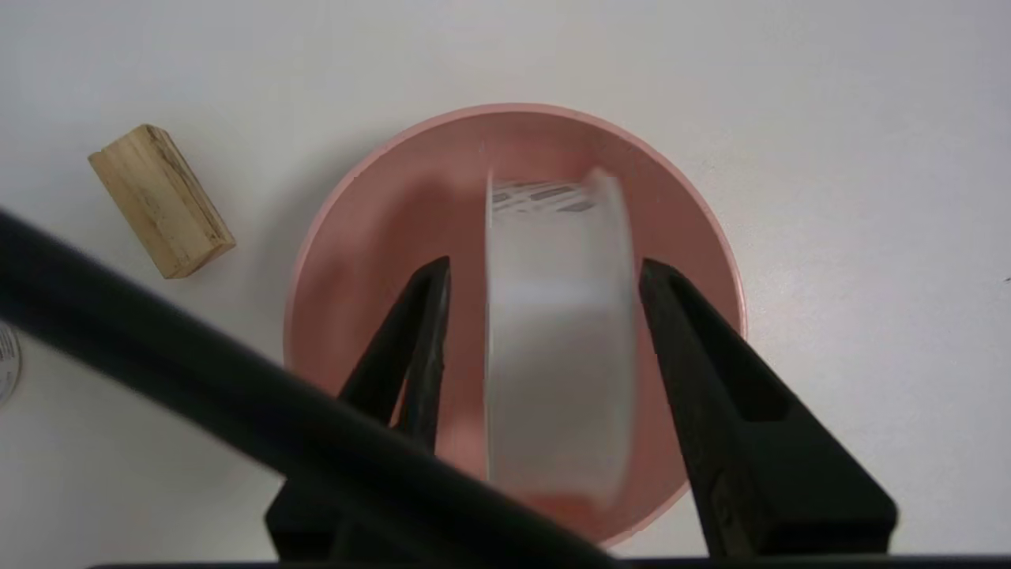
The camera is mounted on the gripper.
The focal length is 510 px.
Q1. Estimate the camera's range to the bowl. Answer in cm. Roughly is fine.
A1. 18 centimeters

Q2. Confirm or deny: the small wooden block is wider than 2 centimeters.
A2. yes

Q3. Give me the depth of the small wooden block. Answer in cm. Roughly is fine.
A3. 22 centimeters

